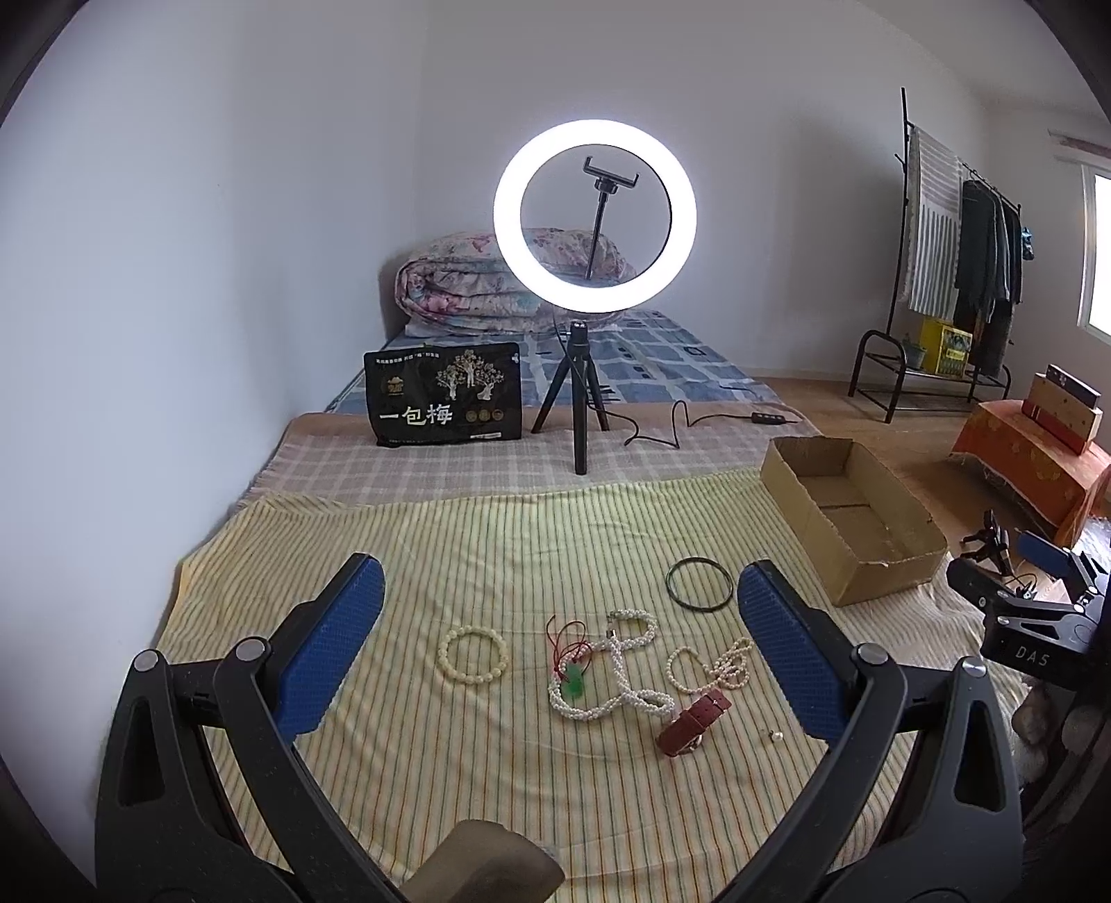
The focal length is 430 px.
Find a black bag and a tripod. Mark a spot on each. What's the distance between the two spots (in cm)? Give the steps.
Black bag: at (444, 403), depth ~ 62.1 cm
Tripod: at (580, 399), depth ~ 58.9 cm
Gap across the image ~ 19.9 cm
Depth gap = 62.1 - 58.9 = 3.2 cm
Distance = sqrt(gap across the image**2 + depth gap**2) = sqrt(19.9**2 + 3.2**2) = 20.2 cm
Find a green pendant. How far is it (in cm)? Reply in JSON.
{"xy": [574, 678], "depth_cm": 30.2}
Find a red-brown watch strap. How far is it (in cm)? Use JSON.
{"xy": [694, 723], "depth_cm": 22.0}
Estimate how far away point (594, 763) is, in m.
0.238
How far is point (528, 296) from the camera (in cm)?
127.0
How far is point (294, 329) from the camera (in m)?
0.652
